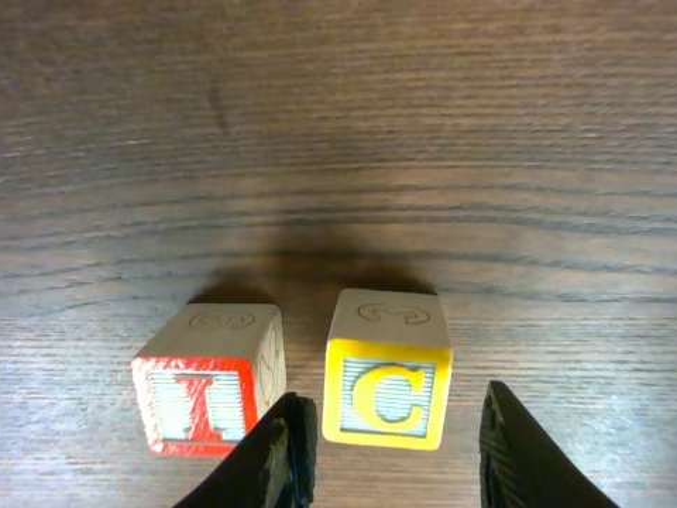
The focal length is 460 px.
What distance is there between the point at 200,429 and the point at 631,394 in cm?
12.8

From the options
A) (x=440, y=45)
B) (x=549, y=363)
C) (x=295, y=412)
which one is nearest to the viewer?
(x=295, y=412)

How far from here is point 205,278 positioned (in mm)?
140

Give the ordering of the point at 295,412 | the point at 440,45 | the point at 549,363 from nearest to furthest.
the point at 295,412 < the point at 440,45 < the point at 549,363

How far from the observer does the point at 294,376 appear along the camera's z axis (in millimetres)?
148

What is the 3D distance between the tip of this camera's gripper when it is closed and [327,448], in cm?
6.9

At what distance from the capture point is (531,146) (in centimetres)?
11.7

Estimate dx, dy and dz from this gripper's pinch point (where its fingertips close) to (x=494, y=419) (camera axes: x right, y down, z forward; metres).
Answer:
(0.021, -0.002, -0.010)

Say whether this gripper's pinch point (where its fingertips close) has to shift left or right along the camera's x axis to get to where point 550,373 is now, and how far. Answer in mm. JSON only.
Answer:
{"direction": "right", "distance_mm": 58}

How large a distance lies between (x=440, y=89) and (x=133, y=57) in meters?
0.080

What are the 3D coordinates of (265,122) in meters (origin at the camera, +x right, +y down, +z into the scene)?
(-0.019, -0.035, 0.124)

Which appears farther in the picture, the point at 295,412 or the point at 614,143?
the point at 614,143

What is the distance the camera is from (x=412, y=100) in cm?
11.7

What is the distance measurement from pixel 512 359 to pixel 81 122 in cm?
14.0

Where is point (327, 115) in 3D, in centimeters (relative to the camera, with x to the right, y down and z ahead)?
(-0.2, -3.6, 12.1)

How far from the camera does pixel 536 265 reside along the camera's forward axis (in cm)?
12.6

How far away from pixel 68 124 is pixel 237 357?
79 millimetres

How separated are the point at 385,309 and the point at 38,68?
11.1cm

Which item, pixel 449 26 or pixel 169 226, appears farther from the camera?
pixel 169 226

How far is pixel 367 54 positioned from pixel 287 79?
0.071 feet

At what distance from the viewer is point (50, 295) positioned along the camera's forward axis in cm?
14.9

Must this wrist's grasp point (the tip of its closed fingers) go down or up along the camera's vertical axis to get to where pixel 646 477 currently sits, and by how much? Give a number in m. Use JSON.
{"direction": "down", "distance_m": 0.042}

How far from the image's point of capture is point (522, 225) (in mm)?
123

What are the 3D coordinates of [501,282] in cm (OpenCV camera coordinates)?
(4.7, 0.8, 12.9)

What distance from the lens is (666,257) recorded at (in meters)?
0.121

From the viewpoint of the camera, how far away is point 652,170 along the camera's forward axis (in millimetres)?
114

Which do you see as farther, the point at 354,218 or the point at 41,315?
the point at 41,315
